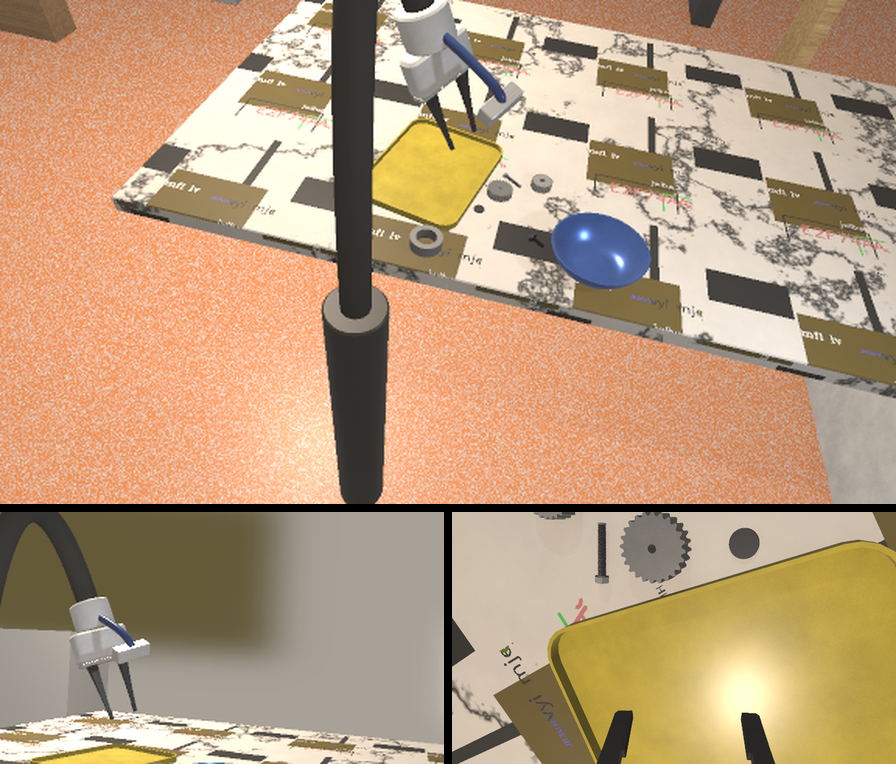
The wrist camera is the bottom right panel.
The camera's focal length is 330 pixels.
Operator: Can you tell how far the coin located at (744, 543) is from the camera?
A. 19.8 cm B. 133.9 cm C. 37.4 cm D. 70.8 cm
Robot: A.
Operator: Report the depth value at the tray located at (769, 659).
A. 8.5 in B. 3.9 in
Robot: A.
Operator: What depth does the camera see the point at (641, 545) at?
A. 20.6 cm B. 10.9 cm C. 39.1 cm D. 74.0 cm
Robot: A.
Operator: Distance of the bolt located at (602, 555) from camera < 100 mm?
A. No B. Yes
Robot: A.
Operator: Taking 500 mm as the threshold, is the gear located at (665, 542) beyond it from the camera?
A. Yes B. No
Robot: B.
